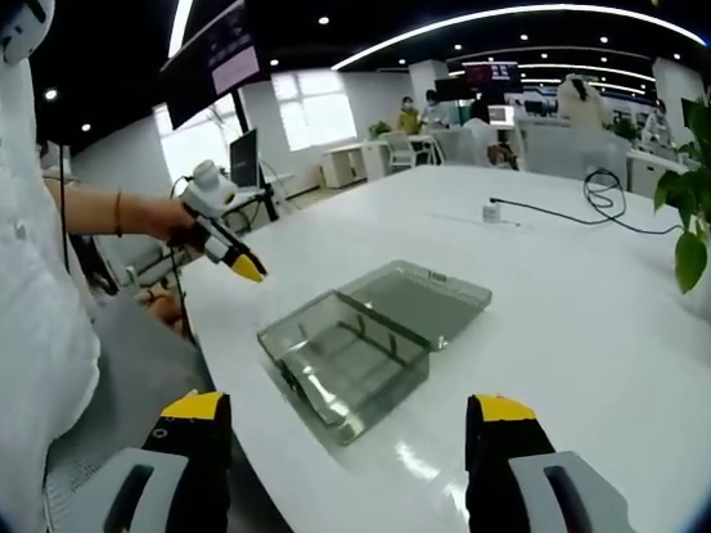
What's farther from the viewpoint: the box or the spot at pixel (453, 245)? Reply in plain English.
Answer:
The spot at pixel (453, 245) lies farther out.
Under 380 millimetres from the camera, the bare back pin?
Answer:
I can't find the bare back pin in this picture.
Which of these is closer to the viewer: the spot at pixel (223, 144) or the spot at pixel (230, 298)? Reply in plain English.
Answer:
The spot at pixel (230, 298) is in front.
